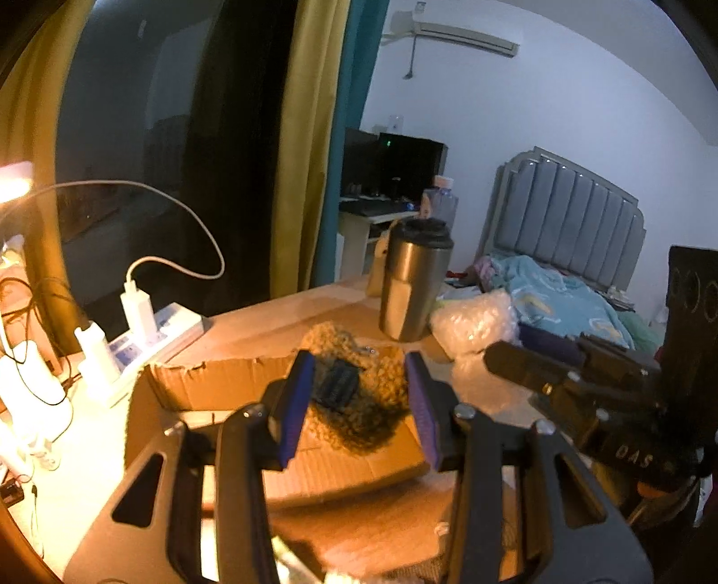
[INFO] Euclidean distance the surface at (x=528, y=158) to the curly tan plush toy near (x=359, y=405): 2127 millimeters.
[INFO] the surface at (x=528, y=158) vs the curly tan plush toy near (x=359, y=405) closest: The curly tan plush toy near (x=359, y=405).
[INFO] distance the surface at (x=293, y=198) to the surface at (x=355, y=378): 796 millimeters.
